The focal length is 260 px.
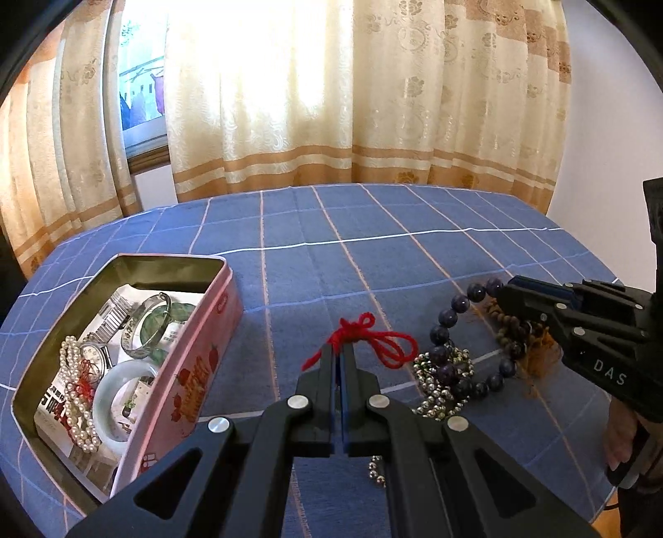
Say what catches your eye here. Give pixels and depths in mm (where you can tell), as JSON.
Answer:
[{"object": "open pink tin", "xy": [195, 373], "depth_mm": 128}, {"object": "red knotted cord", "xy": [373, 335]}]

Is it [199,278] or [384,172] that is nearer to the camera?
[199,278]

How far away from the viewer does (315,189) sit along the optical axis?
41.0cm

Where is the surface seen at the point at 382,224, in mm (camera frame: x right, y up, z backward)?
(63, 80, -324)

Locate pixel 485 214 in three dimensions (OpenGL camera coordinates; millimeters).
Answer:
(273, 130, -390)

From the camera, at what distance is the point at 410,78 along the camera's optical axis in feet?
1.882

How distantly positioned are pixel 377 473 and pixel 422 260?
21.5 centimetres

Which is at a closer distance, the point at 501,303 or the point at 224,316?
the point at 501,303

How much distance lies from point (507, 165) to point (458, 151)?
278 millimetres

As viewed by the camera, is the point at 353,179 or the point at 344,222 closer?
the point at 344,222

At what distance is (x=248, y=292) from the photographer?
216mm

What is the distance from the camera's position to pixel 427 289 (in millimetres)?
226

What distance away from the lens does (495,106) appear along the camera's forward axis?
68.9cm

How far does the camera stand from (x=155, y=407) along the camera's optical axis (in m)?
0.090

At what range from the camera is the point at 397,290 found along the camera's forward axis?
224 mm

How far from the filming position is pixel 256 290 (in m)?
0.219

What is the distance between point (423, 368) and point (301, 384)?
9.9 cm

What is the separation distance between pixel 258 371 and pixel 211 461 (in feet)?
0.367
